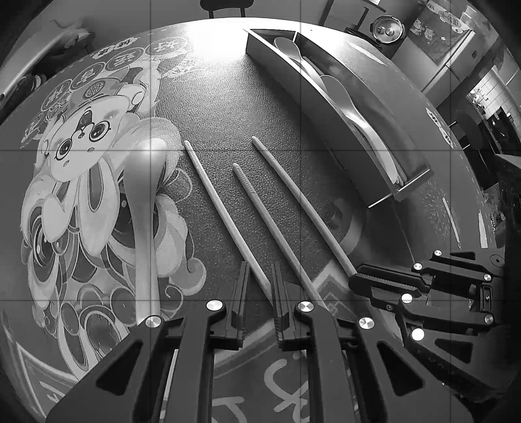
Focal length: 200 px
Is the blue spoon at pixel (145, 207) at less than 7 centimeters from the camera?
no
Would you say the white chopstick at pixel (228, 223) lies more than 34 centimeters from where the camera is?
no
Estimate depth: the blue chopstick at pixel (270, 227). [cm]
I'd estimate 14.0 centimeters.
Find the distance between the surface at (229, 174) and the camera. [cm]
That's 15.2 centimeters.
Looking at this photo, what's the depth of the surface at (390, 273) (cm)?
Around 11.5 centimeters.
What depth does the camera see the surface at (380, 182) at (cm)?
Close to 13.4 centimeters.
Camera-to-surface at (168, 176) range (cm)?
Roughly 14.3 centimeters from the viewpoint.
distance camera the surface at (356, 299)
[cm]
Approximately 13.6 centimeters.
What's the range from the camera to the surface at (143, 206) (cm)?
Depth: 12.1 centimeters.
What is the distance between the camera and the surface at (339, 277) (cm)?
14.0 centimeters, roughly.
